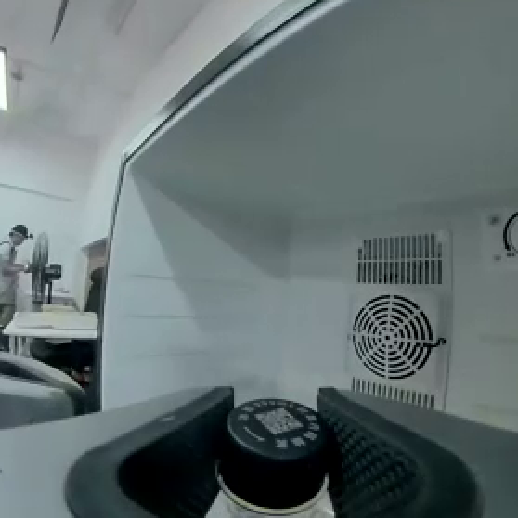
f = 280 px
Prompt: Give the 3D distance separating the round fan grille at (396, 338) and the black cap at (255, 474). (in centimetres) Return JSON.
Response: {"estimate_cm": 21.9}

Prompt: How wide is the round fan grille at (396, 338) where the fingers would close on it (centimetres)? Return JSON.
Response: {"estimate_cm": 8.4}

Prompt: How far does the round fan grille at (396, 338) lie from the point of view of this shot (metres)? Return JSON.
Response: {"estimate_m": 0.255}

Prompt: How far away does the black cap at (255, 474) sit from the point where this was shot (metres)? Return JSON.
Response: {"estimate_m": 0.072}

